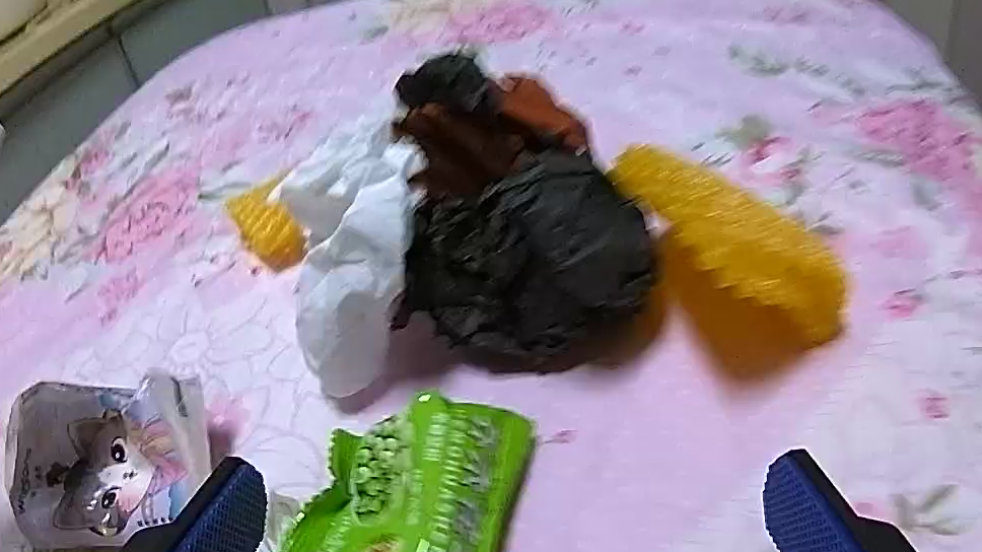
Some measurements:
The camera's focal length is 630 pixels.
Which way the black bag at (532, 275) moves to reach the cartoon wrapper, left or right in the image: left.
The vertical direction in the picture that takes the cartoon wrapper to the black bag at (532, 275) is up.
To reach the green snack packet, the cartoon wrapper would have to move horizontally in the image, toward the right.
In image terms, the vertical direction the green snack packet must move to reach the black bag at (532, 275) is up.
